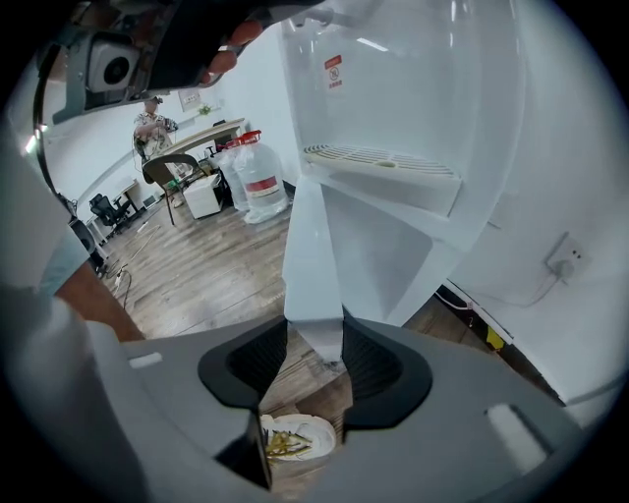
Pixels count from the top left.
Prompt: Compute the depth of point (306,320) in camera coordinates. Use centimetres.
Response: 10.0 cm or so.

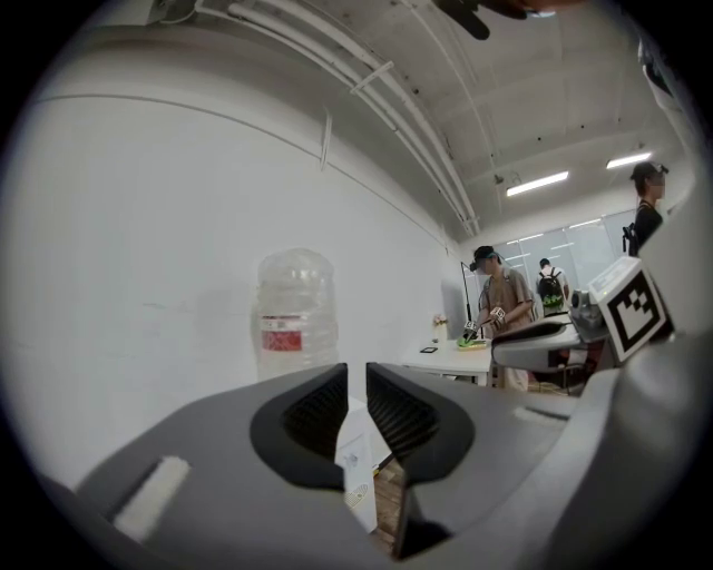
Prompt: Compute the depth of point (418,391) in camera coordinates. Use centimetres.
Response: 6.4 cm or so.

